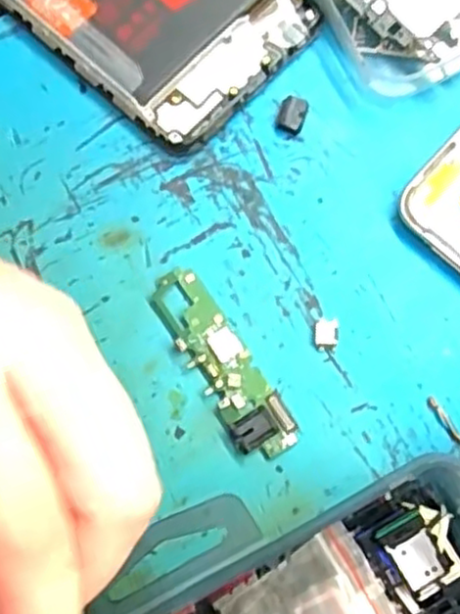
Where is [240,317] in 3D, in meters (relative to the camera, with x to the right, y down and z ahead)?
(0.004, 0.004, 0.228)

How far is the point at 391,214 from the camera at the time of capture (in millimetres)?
234

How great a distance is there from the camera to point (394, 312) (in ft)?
0.74

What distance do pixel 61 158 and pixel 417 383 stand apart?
0.452 ft

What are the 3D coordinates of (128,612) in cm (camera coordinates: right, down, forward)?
(-2.4, 7.4, 17.1)

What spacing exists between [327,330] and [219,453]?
50 mm

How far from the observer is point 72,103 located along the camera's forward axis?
0.824 ft

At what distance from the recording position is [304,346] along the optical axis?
0.734 feet

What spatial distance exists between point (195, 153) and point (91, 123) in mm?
36

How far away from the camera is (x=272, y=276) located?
0.23 m

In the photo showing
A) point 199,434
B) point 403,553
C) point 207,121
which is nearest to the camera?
point 403,553

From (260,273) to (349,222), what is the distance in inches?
1.35

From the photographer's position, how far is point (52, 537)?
138 mm

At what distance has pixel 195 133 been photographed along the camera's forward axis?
24.2cm

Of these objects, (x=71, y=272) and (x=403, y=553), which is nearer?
(x=403, y=553)

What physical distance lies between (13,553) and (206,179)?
14.1 centimetres

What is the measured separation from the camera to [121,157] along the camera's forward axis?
245mm

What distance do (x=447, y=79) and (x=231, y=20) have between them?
76 millimetres

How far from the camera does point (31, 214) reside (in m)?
0.24

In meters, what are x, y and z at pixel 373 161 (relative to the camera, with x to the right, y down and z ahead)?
(0.049, -0.049, 0.241)

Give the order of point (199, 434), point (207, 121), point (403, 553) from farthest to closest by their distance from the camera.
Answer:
point (207, 121)
point (199, 434)
point (403, 553)

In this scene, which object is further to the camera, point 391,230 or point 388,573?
point 391,230

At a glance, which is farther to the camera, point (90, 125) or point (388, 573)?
point (90, 125)
